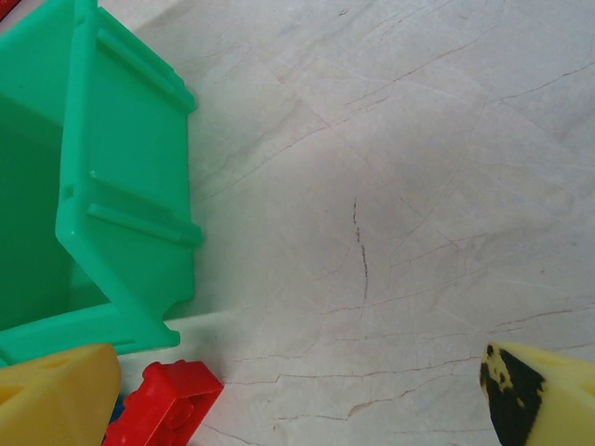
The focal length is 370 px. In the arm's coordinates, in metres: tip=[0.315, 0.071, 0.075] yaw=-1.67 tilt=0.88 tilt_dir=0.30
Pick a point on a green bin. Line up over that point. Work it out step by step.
Green bin: pixel (99, 237)
Where the gripper would land: (366, 356)
Gap right in the picture ≈ -0.080 m
Gap up in the picture ≈ 0.043 m
Picture right, in the arm's axes = (cos(yaw), sin(yaw)) = (cos(-1.67), sin(-1.67)) = (-0.099, -0.995)
Picture up, in the arm's axes = (-sin(yaw), cos(yaw)) = (0.995, -0.099)
Move = gap right × picture right + gap up × picture up = -0.080 × (-0.099, -0.995) + 0.043 × (0.995, -0.099) = (0.051, 0.075) m
Target = tip + move = (0.315, 0.071) + (0.051, 0.075) = (0.366, 0.146) m
Length of the move = √(0.051² + 0.075²) = 0.091 m
Already lined up (within 0.02 m)? 0.091 ≥ 0.02, so no
